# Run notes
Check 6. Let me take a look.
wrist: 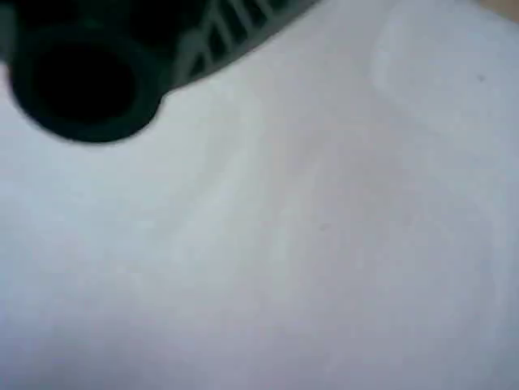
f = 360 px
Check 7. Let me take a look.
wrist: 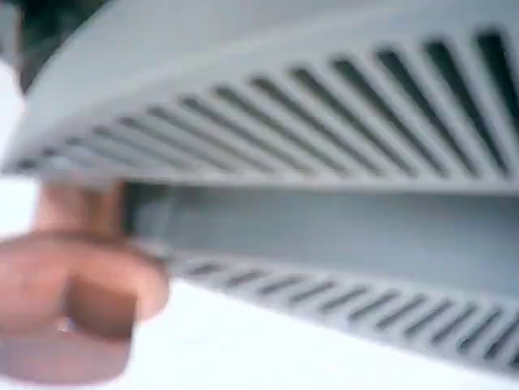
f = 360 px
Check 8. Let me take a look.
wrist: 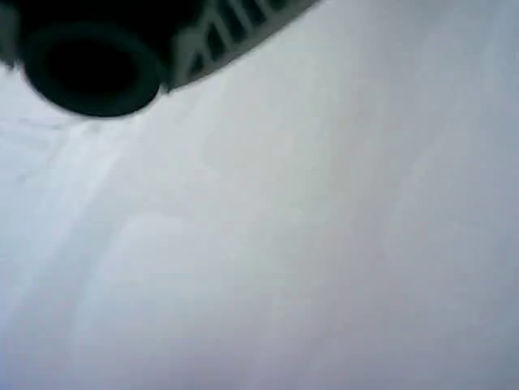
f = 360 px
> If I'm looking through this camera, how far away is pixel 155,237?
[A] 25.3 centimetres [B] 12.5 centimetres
A
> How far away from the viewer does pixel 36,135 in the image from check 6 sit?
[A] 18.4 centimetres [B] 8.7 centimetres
A
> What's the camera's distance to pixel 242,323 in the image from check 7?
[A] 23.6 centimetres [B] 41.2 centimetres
A
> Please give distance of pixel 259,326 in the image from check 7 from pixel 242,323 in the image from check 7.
1.2 centimetres.
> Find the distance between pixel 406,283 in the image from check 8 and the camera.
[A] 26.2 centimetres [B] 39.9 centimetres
A
